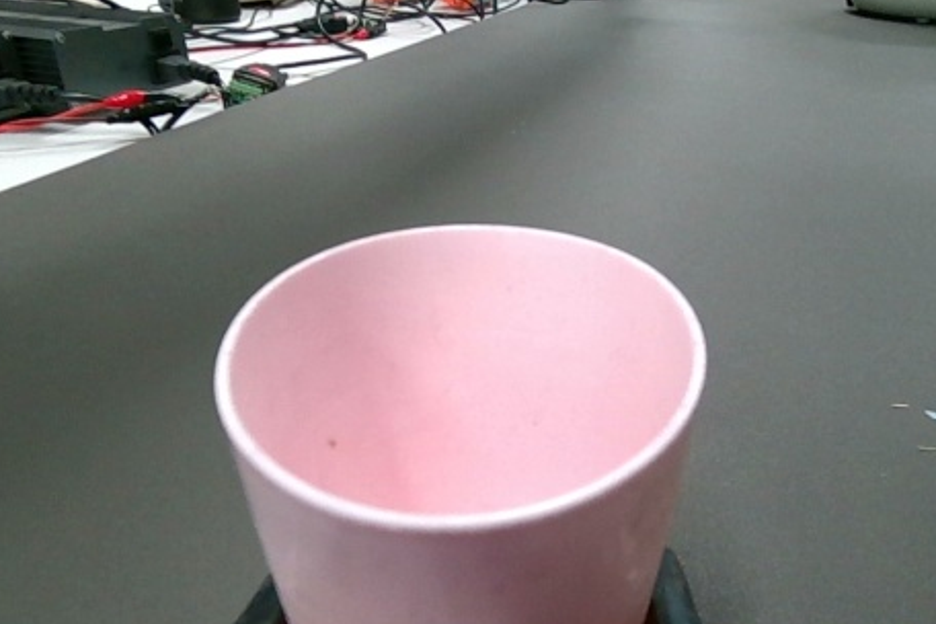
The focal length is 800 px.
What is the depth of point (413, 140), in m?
0.502
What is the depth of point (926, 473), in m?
0.218
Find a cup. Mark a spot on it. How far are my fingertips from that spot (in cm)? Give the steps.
Where the fingertips would meet: pixel (482, 623), depth ≈ 16.4 cm
Cup: pixel (454, 405), depth ≈ 15.5 cm
Ahead = object depth − fingertip depth = 15.5 − 16.4 = -0.9 cm
Right of the fingertips ≈ -0.5 cm
Down from the fingertips ≈ -4.6 cm
Straight-line distance = √(ahead² + right² + down²) = √((-0.9)² + (-0.5)² + (-4.6)²) = 4.7 cm
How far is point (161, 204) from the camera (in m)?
0.390
